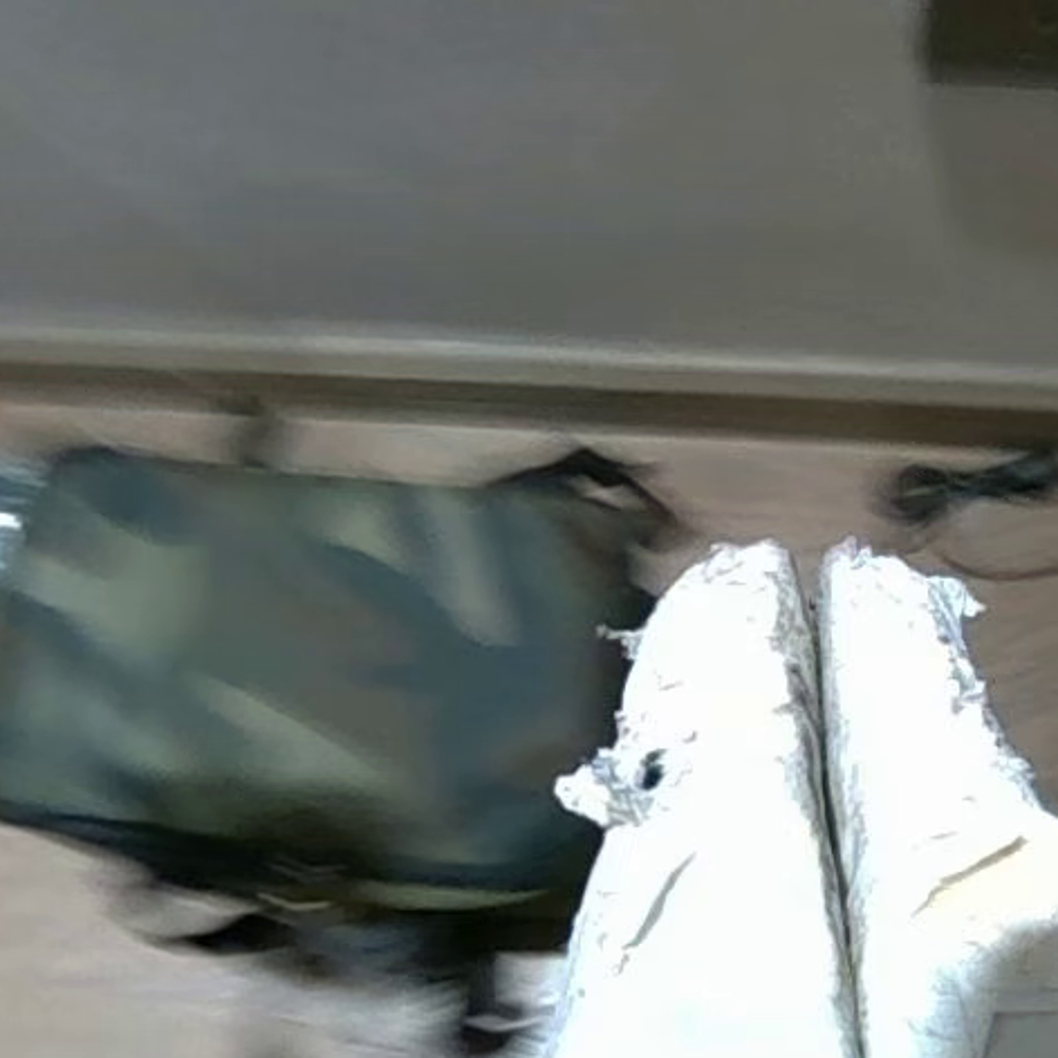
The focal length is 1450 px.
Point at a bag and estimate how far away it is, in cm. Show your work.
Position in the image: (301, 660)
Edges: (321, 915), (323, 476)
Apparent span = √((323 - 321)² + (915 - 476)²) = 439 px
True span ≈ 21.5 cm
Distance from the camera = focal length · true span / apparent span = 1450 · 21.5 / 439 = 71.0 cm
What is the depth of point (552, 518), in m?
0.703
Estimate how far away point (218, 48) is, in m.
0.612
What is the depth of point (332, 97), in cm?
63.7
